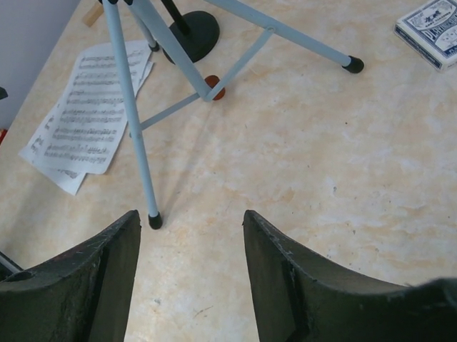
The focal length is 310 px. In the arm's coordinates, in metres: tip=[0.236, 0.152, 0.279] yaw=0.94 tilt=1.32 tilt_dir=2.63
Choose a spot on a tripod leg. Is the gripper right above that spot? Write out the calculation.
Tripod leg: at (112, 16)
Where the gripper would land: (286, 274)
Offset right in the picture ≈ -0.097 m
Offset up in the picture ≈ 0.213 m
Picture right, in the arm's axes = (cos(yaw), sin(yaw)) = (cos(0.94), sin(0.94)) = (0.590, 0.808)
Picture up, in the arm's axes = (-sin(yaw), cos(yaw)) = (-0.808, 0.590)
Move = offset right · picture right + offset up · picture up = -0.097 · (0.590, 0.808) + 0.213 · (-0.808, 0.590) = (-0.229, 0.047) m
New position = tip + move = (0.236, 0.152) + (-0.229, 0.047) = (0.007, 0.199) m
Distance to move = √((-0.229)² + 0.047²) = 0.234 m
Lined up (within 0.02 m)? 0.234 ≥ 0.02, so no
